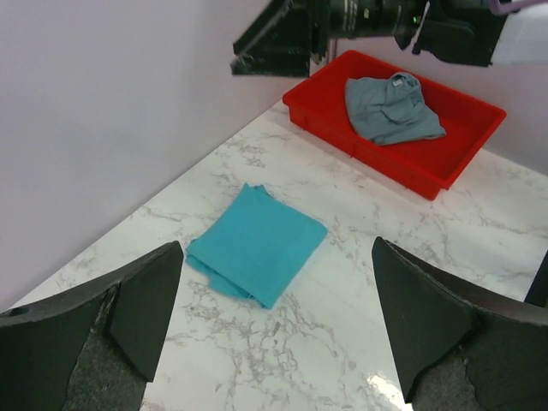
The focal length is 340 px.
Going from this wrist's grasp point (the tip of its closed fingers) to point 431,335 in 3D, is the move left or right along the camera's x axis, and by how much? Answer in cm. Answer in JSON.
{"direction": "right", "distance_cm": 4.4}

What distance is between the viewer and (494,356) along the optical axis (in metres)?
0.065

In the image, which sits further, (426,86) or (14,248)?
(426,86)

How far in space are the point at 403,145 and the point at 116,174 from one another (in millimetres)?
641

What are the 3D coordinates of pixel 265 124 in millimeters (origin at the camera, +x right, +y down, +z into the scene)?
(-34, -215, 879)

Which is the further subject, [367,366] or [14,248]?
[14,248]

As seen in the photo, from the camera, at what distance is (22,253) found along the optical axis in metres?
0.590

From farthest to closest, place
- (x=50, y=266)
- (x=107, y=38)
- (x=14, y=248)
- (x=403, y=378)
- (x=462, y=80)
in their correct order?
(x=462, y=80) > (x=50, y=266) > (x=14, y=248) > (x=107, y=38) > (x=403, y=378)

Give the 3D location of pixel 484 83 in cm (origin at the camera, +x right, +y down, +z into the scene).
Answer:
(46.7, -28.1, 75.6)

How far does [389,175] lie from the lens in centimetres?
74.7

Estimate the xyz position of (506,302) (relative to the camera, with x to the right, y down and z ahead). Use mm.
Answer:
(54, 23, 79)

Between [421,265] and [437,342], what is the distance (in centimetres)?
2.6

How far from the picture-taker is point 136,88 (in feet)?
1.949

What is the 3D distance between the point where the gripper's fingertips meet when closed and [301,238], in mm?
481

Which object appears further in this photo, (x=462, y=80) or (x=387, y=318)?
(x=462, y=80)

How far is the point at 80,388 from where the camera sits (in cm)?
7.4

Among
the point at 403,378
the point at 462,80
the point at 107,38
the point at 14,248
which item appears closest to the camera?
the point at 403,378

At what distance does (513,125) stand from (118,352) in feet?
3.027

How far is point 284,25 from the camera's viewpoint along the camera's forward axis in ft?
1.042

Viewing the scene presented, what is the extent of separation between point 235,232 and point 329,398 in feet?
1.064

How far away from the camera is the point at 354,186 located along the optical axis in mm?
743

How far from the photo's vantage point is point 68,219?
62.5cm

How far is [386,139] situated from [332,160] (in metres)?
0.143

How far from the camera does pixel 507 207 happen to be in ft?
2.259

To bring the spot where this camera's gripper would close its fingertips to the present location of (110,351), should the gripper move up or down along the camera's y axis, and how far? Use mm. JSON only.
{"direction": "down", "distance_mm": 19}

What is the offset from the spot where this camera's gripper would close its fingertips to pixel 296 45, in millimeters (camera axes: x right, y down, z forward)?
(19, -177, 180)

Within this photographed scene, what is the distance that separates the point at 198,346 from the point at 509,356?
0.569 m
